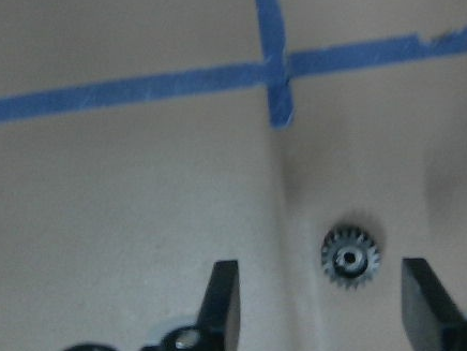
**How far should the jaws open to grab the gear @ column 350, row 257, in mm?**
22 millimeters

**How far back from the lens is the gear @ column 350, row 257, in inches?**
7.6 inches

